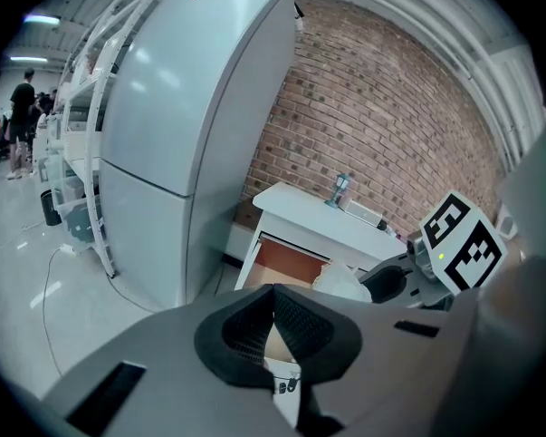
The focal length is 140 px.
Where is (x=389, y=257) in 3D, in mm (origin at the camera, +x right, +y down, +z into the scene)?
(348, 114, 329)

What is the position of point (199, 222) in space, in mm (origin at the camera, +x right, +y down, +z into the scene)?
(-252, 14, 438)

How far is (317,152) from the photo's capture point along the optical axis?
769mm

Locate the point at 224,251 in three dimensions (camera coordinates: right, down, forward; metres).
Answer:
(-0.374, 0.254, 1.002)

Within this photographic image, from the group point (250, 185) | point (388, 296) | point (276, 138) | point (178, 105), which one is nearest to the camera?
point (388, 296)

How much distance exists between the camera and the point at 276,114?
0.720 meters

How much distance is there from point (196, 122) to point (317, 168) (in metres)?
0.720

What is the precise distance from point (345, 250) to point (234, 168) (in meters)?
0.525

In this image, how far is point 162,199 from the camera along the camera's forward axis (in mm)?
305

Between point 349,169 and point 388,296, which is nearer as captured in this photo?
point 388,296

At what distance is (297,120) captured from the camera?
71.8 centimetres

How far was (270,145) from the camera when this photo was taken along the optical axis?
787 millimetres

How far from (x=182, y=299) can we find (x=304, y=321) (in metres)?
0.647

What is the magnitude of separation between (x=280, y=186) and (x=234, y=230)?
1.696 feet

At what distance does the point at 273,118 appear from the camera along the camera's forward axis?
729 mm

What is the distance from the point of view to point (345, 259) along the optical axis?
14.23 inches

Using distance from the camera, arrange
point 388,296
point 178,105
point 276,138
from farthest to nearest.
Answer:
point 276,138
point 178,105
point 388,296

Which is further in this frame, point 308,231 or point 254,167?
point 254,167

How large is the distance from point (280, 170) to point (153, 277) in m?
0.872

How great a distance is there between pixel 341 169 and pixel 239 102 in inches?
27.32

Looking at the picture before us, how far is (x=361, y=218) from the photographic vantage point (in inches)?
28.20

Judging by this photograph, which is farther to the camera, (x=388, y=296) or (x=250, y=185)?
(x=250, y=185)

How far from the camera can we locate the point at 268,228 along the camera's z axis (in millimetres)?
367
